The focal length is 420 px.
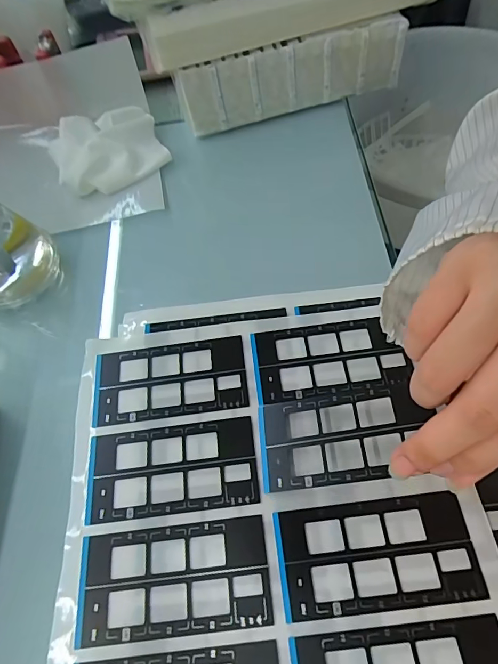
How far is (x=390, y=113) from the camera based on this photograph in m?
1.019

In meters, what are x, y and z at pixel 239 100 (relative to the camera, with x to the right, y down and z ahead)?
(-0.009, -0.227, 0.415)

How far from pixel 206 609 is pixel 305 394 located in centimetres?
11.5

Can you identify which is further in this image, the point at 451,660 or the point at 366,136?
the point at 366,136

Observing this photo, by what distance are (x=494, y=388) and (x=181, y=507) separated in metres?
0.155

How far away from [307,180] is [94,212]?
0.266 metres

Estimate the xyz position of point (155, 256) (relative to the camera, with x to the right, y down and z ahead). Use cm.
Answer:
(-12.1, -9.8, 54.6)

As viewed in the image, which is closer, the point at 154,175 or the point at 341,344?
the point at 341,344

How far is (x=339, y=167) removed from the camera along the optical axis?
52.2 cm

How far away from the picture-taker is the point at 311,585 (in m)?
0.195

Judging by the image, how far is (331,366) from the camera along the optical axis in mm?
247

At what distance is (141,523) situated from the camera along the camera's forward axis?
0.214 meters

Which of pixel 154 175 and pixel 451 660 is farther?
pixel 154 175

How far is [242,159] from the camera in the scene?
48.5cm

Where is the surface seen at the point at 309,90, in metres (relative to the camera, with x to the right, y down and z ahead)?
(0.061, -0.243, 0.426)

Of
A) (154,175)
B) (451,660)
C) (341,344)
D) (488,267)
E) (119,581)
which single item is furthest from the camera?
(154,175)

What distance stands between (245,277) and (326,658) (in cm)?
46.9

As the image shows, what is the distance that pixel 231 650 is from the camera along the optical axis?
185 millimetres

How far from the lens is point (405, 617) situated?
186mm

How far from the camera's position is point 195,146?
46.1cm

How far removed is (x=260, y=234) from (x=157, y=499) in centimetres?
41.6

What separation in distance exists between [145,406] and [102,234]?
219mm

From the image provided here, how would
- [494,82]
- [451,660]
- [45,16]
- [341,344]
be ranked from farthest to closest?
1. [494,82]
2. [45,16]
3. [341,344]
4. [451,660]
